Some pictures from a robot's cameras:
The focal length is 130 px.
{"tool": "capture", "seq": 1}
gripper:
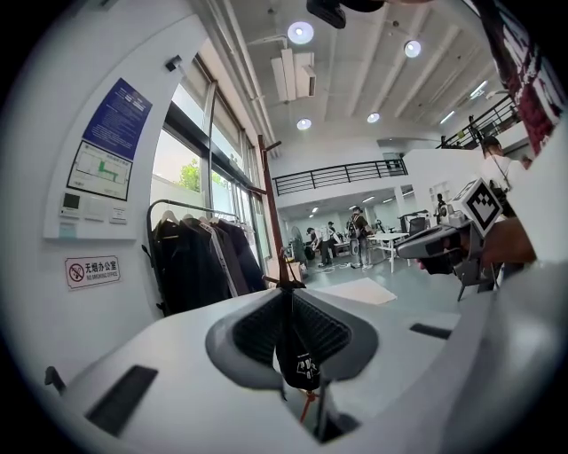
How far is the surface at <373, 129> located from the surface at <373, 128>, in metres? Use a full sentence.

As the crow flies, the surface at <373, 129> to the surface at <373, 128> is 0.08 m.

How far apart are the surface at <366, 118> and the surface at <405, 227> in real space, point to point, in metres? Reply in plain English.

Straight-line distance, the surface at <366, 118> to the surface at <405, 227>: 4.72 m.

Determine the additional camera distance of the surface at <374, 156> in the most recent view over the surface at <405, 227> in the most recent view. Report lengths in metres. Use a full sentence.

From the camera, the surface at <374, 156> in the most recent view is more distant than the surface at <405, 227> in the most recent view by 0.70 m.

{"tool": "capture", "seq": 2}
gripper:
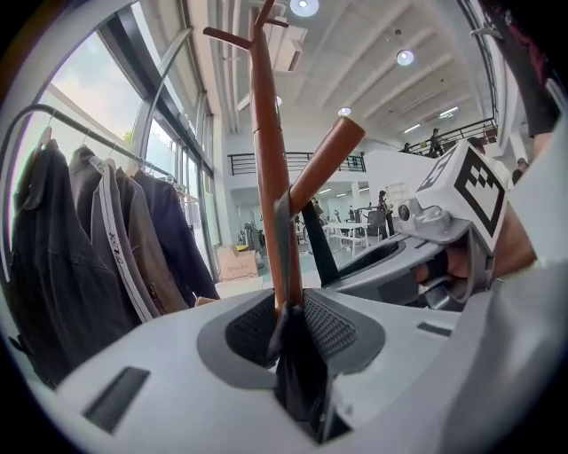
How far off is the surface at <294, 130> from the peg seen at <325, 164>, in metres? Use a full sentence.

A straight line from the peg seen at <325, 164> to the surface at <294, 130> would be 5.80 m long.

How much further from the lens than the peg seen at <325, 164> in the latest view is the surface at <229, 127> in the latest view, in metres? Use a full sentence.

Taking the peg seen at <325, 164> in the latest view as the reference, the surface at <229, 127> in the latest view is farther away by 4.02 m.

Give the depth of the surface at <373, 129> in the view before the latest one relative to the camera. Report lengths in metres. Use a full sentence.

As far as I can tell, the surface at <373, 129> in the view before the latest one is 4.41 m from the camera.

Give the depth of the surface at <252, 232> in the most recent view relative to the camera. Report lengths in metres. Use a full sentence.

From where the picture was taken, the surface at <252, 232> in the most recent view is about 3.45 m away.

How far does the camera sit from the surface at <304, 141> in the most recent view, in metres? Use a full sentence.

The surface at <304, 141> in the most recent view appears at a camera distance of 4.75 m.

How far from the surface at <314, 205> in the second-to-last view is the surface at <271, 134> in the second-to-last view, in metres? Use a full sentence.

distance from the surface at <271, 134> in the second-to-last view to the surface at <314, 205> in the second-to-last view is roughly 3.16 m

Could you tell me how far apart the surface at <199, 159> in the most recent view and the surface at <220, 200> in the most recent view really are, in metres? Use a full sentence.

The direct distance between the surface at <199, 159> in the most recent view and the surface at <220, 200> in the most recent view works out to 1.31 m.

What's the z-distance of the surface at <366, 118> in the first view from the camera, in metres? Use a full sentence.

Relative to the camera, the surface at <366, 118> in the first view sits at a depth of 4.29 m.

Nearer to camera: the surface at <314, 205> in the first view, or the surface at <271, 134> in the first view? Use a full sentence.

Of the surface at <314, 205> in the first view and the surface at <271, 134> in the first view, nearest the camera position is the surface at <271, 134> in the first view.

